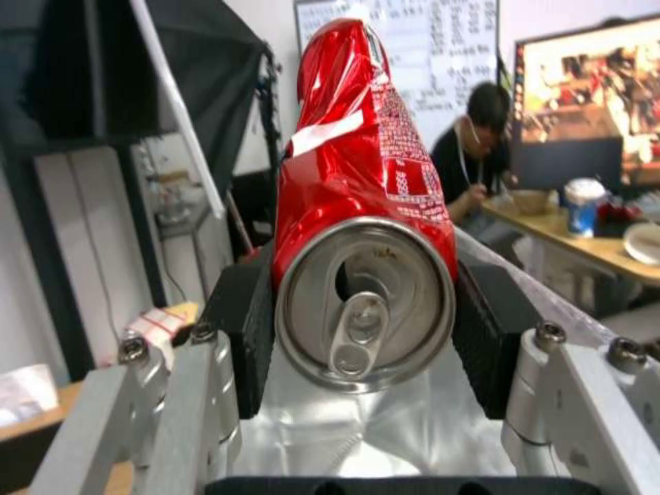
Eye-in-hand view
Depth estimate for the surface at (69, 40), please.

~77.7 centimetres

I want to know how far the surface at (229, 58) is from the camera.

~116.9 centimetres

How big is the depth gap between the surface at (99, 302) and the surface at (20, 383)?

~39.7 centimetres

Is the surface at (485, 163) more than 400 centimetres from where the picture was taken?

no

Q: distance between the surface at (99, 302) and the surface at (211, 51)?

~69.0 centimetres

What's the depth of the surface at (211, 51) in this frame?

~112.3 centimetres

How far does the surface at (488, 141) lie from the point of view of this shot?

~166.6 centimetres

